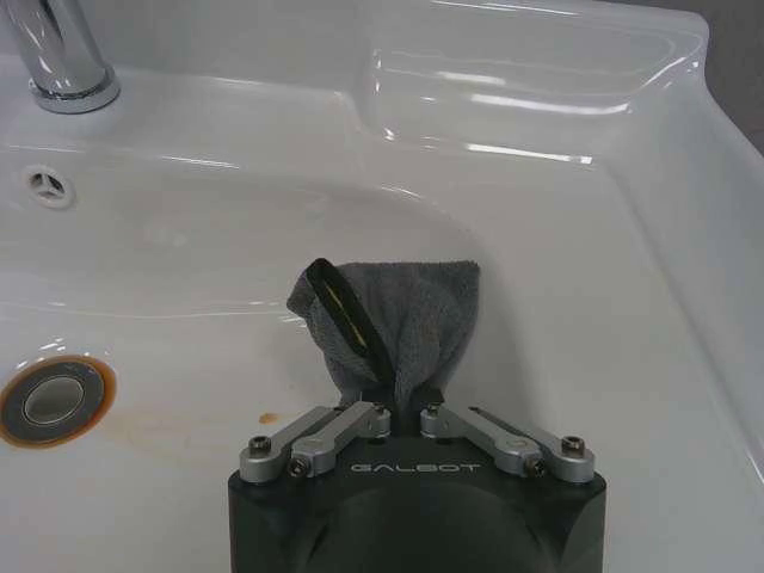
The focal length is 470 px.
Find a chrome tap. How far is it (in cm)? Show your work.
Location: (73, 80)
Opposite edges: (25, 63), (92, 37)
Apparent size = √((92 - 25)² + (63 - 37)²) = 72 px
True size ≈ 4.3 cm
Distance = focal length × true size / apparent size = 470 × 4.3 / 72 = 28.1 cm
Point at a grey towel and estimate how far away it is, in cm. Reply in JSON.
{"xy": [420, 305], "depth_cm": 19.9}
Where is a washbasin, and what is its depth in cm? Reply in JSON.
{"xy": [547, 142], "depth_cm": 30.4}
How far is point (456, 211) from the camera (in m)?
0.268
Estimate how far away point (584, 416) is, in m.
0.191
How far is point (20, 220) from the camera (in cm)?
29.4
